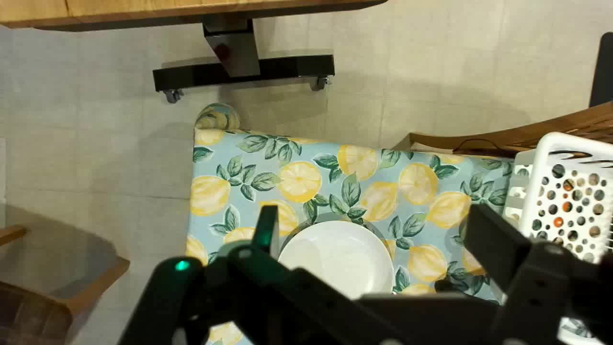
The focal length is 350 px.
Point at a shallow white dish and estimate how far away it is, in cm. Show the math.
Location: (335, 248)
Edges: (297, 233), (392, 280)
Apparent size = sqrt((392 - 297)^2 + (280 - 233)^2) = 106 px
Real size: about 19.4 cm
Depth = focal length * real size / apparent size = 350 * 19.4 / 106 = 64.1 cm
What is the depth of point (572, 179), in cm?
67.0
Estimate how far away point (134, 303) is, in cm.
139.5
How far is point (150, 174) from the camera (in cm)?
136.3
